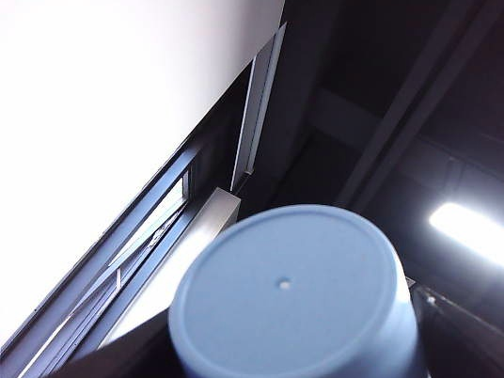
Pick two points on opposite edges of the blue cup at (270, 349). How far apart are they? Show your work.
Physical size ≈ 5.1 cm
Opposite edges: (187, 373), (412, 310)
Size in pixels = √((412 − 187)² + (373 − 310)²) = 234 px
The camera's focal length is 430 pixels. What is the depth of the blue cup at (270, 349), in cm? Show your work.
Distance = focal length × physical size / size in pixels = 430 × 5.1 / 234 = 9.4 cm
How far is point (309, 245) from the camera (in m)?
0.11
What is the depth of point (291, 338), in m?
0.09
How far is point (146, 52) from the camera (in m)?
1.18
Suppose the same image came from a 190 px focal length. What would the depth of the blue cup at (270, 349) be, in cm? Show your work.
Distance = focal length × physical size / size in pixels = 190 × 5.1 / 234 = 4.1 cm
